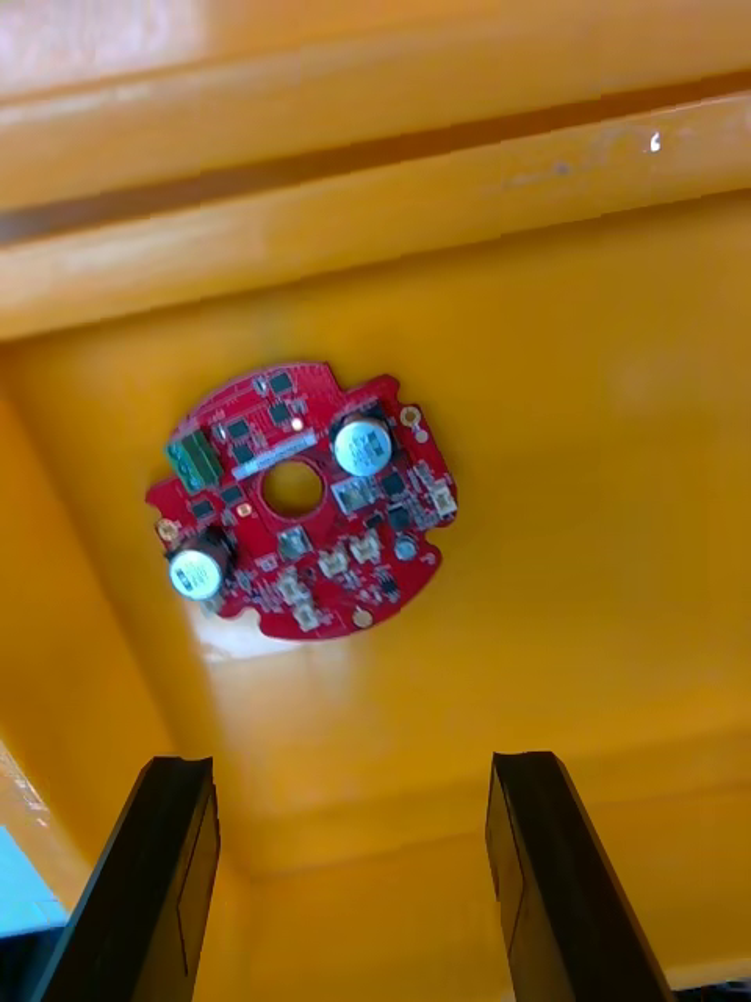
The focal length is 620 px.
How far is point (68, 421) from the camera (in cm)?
18.5
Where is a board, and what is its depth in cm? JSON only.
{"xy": [298, 500], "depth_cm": 19.3}
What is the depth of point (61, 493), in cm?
19.5
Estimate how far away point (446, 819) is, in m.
0.28
